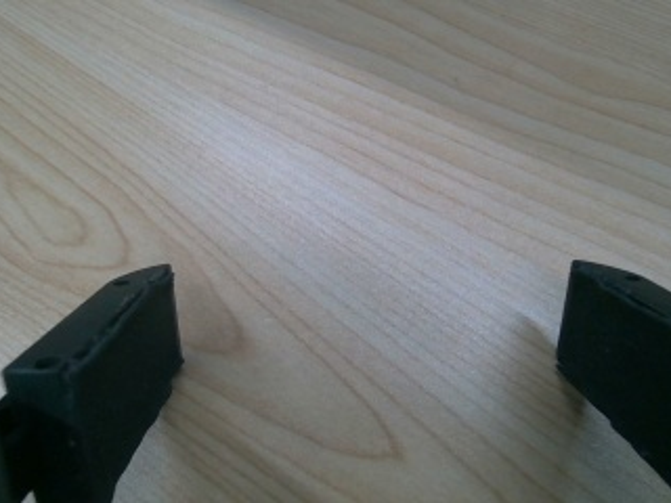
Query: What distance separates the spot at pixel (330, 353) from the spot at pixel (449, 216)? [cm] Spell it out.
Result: Five centimetres
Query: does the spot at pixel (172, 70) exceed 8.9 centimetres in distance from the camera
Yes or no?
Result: Yes
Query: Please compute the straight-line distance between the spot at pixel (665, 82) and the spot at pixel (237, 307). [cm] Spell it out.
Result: Fifteen centimetres
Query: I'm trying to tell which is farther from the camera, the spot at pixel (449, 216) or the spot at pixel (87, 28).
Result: The spot at pixel (87, 28)
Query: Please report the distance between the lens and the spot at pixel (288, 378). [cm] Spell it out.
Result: Ten centimetres
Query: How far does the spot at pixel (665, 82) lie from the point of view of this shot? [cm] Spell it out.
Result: Fourteen centimetres
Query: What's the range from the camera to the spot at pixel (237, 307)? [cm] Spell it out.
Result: Eleven centimetres
